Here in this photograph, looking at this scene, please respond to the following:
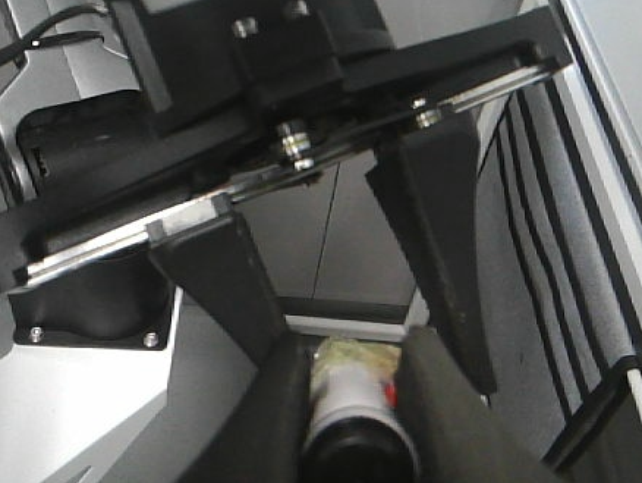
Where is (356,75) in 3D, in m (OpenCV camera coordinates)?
(0.008, -0.039, 0.167)

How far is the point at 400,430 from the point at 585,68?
0.654 m

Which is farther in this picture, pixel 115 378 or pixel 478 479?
pixel 115 378

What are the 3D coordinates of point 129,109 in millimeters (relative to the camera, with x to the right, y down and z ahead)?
(-102, -71, 386)

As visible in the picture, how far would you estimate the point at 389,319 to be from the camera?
131.9 cm

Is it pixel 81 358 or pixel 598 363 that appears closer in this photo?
pixel 81 358

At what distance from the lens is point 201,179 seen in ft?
0.580

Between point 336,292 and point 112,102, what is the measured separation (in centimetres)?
91.2

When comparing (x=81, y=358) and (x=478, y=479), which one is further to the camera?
(x=81, y=358)

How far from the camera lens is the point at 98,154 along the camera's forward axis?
1.221 ft

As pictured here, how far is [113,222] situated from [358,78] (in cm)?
6.8

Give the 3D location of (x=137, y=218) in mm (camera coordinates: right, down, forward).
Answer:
(-44, -6, 175)

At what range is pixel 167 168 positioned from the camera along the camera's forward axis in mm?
167

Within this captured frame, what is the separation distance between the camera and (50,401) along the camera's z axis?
17.69 inches

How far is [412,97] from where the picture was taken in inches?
7.20

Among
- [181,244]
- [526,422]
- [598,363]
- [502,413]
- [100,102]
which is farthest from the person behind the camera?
[502,413]

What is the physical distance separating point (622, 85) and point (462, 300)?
470 mm

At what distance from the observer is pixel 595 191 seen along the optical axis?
1.958ft

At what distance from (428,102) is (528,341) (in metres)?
0.592

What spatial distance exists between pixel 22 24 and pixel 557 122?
1.704ft

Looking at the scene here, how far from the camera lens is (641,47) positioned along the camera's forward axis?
55.2 centimetres

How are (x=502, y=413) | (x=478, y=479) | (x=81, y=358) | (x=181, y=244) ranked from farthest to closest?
1. (x=502, y=413)
2. (x=81, y=358)
3. (x=181, y=244)
4. (x=478, y=479)

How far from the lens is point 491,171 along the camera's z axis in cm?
89.6
